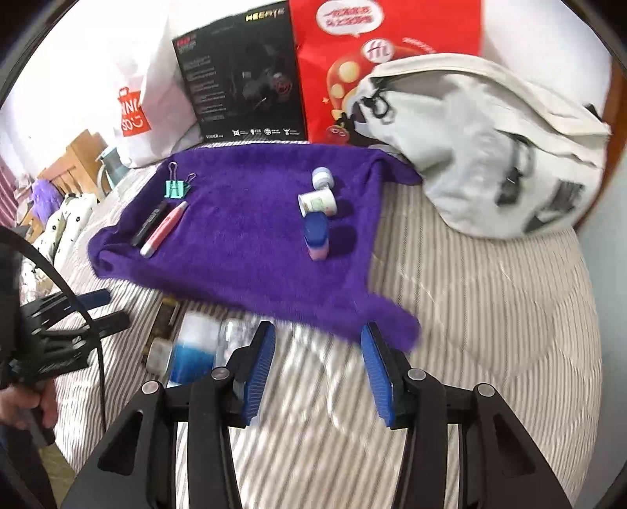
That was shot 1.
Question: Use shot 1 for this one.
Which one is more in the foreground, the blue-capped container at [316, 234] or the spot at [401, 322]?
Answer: the spot at [401, 322]

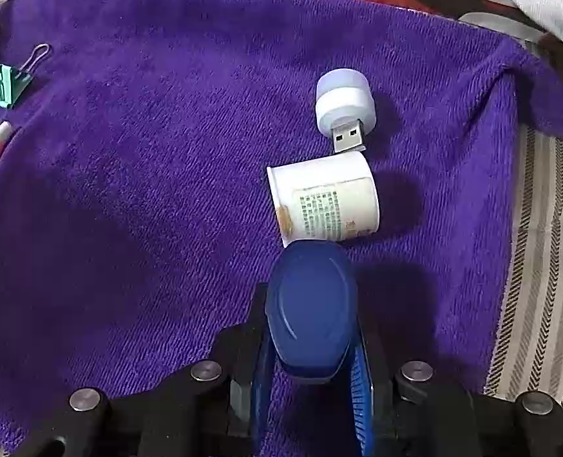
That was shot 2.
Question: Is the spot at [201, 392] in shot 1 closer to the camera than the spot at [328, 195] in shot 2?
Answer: yes

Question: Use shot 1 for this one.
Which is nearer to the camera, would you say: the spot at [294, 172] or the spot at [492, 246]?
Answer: the spot at [492, 246]

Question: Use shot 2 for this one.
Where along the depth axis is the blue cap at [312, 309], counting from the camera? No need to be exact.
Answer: 9 centimetres

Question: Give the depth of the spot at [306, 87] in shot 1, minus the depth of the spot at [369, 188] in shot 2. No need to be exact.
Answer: 14 centimetres

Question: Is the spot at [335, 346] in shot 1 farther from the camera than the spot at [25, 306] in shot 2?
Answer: yes

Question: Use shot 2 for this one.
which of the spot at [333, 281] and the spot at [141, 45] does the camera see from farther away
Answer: the spot at [141, 45]

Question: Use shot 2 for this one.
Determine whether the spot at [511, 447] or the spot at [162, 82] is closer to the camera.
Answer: the spot at [511, 447]

